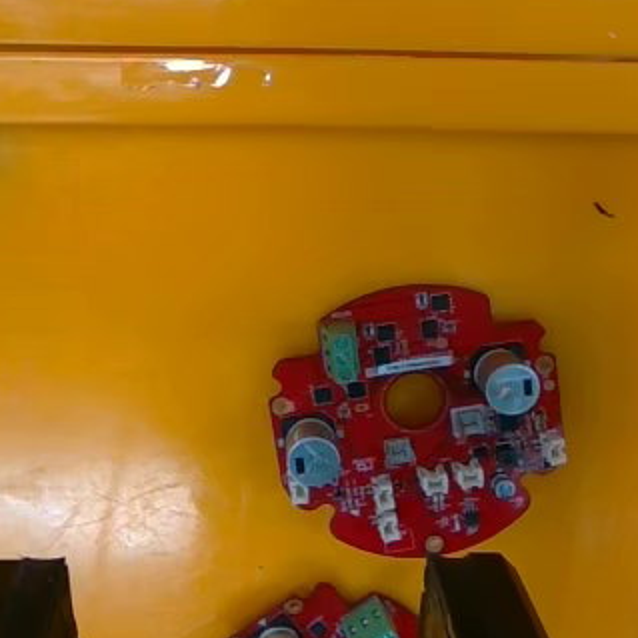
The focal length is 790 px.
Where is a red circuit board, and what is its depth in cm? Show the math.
Location: (447, 335)
Endpoints: (276, 439), (558, 401)
Size in the image = √((558 - 276)² + (439 - 401)²) = 285 px
Actual size ≈ 9.1 cm
Distance from the camera = focal length · actual size / size in the image = 790 · 9.1 / 285 = 25.2 cm
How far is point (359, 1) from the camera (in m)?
0.158
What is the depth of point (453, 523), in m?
0.254
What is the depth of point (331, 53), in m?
0.162
